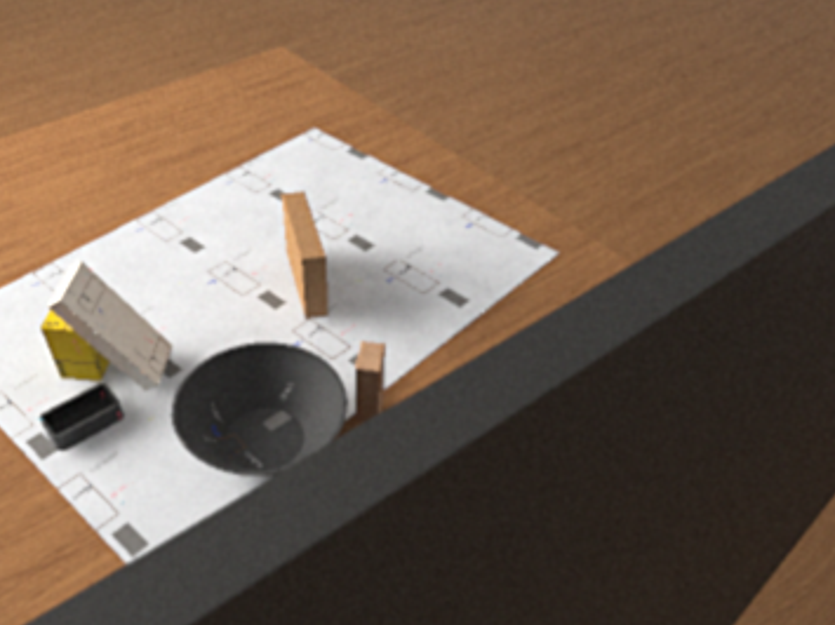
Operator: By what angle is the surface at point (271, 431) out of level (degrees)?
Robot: 0°
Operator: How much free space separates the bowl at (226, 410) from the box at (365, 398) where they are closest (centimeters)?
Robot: 1.0 cm
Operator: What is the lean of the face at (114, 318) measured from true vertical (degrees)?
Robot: 34°
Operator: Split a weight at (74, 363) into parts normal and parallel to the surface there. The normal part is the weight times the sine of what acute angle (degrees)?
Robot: 0°
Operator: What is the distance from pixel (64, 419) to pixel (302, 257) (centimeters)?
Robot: 29.4 cm
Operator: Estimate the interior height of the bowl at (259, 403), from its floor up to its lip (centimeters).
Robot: 5.3 cm
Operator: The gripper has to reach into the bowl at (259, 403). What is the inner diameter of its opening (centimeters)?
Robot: 15.7 cm
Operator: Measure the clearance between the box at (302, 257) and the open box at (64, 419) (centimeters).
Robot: 22.6 cm
